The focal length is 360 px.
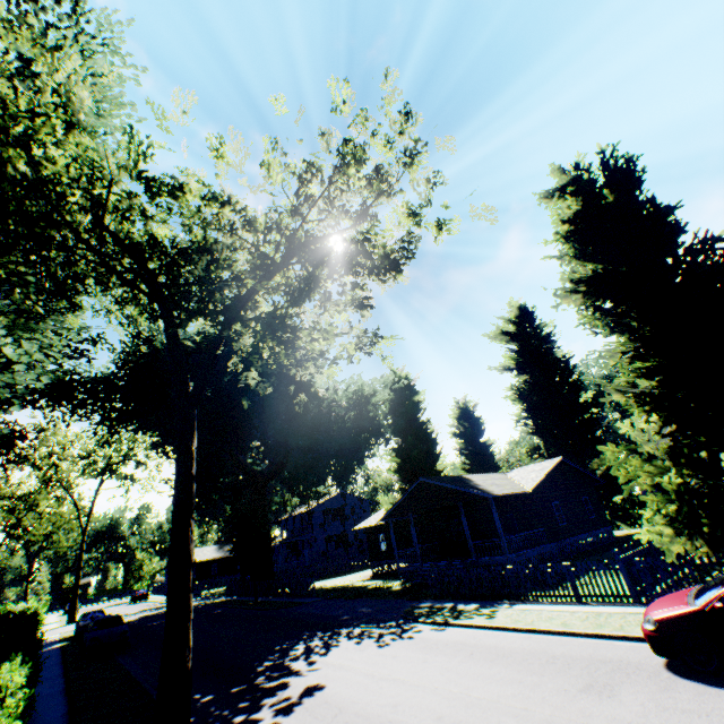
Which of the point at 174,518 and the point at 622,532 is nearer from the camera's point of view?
the point at 174,518

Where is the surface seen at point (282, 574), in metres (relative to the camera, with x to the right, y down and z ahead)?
(-9.04, 24.04, 41.03)

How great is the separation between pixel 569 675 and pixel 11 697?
10325mm

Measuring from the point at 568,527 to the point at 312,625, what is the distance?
64.4 ft

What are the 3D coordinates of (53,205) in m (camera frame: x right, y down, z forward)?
(-5.28, -2.68, 6.20)

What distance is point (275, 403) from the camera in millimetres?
32469

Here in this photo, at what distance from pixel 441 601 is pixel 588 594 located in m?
6.78

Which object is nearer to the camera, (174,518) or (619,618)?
(174,518)

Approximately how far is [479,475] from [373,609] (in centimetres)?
1508

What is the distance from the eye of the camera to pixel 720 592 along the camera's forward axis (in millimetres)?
7031

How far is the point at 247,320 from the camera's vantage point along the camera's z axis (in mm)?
8344

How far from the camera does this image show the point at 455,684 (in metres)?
8.30

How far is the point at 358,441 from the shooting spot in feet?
133

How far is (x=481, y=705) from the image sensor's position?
7188 mm

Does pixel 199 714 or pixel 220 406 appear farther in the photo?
pixel 220 406

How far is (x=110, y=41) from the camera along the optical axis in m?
15.6

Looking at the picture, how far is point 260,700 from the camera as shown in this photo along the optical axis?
30.8 feet

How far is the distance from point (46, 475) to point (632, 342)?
57.5 meters

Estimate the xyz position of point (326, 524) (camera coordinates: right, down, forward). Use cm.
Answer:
(-502, 2286, 5097)

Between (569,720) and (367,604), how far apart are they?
627 inches

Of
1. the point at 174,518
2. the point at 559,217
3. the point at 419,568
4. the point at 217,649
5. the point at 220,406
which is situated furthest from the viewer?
the point at 220,406

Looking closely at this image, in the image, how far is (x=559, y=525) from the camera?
1017 inches

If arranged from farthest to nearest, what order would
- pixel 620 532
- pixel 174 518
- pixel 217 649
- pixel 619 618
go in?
pixel 620 532
pixel 217 649
pixel 619 618
pixel 174 518
